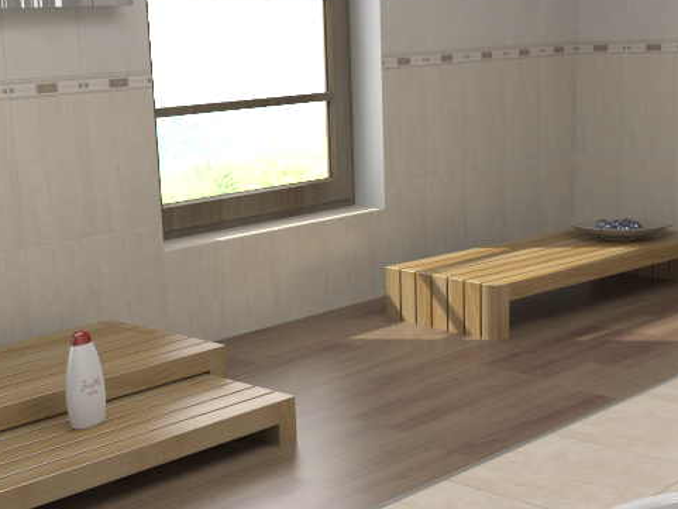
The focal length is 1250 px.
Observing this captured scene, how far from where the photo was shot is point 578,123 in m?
6.67

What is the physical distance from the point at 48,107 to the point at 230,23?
3.52ft

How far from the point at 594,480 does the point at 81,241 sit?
2.09 meters

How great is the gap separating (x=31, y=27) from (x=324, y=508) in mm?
2040

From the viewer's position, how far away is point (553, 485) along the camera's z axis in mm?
3308

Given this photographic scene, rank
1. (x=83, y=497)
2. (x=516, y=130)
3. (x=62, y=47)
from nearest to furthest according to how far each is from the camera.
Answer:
(x=83, y=497) < (x=62, y=47) < (x=516, y=130)

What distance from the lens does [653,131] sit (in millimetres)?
6377

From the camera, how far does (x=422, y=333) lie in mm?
5006

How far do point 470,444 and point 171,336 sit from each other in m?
1.13

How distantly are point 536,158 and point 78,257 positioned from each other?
2.82m

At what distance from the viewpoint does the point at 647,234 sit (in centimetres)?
562

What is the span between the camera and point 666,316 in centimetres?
514

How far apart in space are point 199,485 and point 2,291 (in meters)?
1.27

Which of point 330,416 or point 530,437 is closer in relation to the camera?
point 530,437

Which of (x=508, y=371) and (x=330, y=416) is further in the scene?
(x=508, y=371)

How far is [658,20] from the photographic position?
627 cm

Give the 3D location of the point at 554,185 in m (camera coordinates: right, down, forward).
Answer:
(1.13, -0.36, 6.62)

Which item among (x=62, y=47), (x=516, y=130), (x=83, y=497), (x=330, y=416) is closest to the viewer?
(x=83, y=497)

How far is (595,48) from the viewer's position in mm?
6541

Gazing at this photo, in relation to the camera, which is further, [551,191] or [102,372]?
[551,191]

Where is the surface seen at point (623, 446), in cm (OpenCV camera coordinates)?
(83, 56, 360)

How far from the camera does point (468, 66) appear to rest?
5996mm

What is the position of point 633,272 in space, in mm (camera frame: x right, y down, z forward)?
(1406, 90, 6001)
